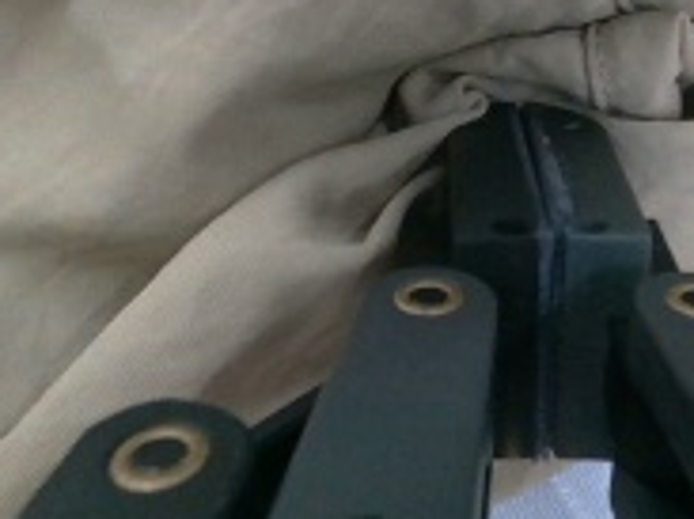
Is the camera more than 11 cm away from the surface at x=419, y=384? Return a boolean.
False

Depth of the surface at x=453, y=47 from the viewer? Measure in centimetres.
7.4 cm.

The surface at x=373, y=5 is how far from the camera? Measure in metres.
0.070 m.

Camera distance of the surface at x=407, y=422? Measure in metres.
0.042 m.

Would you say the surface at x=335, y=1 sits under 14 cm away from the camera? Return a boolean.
True

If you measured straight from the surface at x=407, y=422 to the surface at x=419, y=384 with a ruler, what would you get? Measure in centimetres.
0.3 cm.

